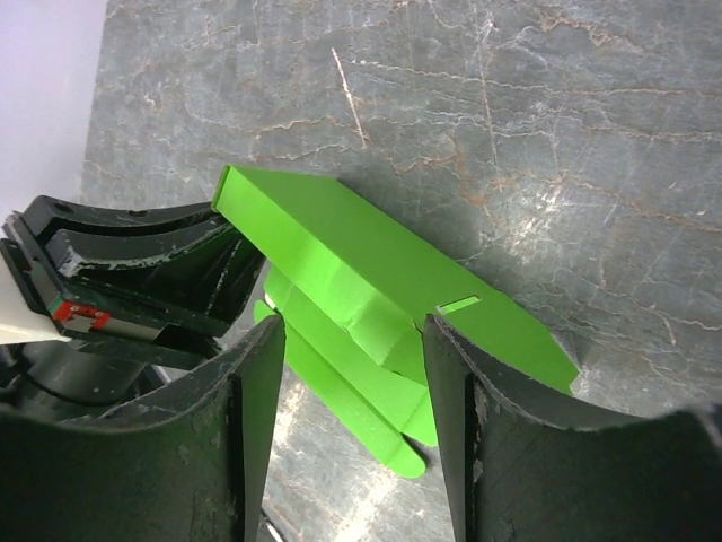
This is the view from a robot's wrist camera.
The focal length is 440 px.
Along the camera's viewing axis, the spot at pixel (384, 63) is 10 inches out.
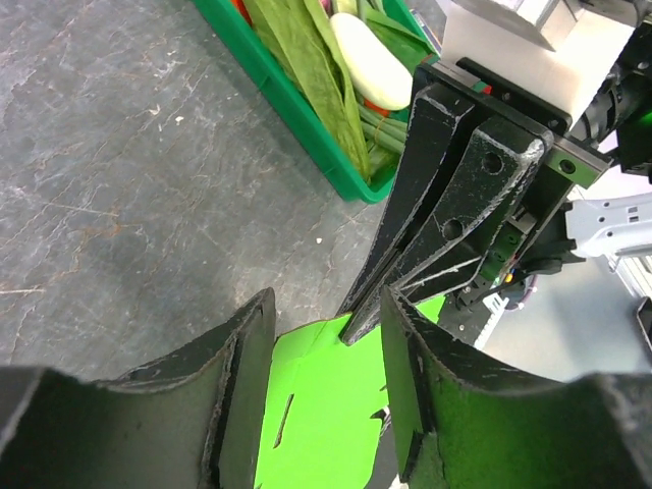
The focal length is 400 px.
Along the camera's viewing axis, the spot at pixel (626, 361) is 30 inches out.
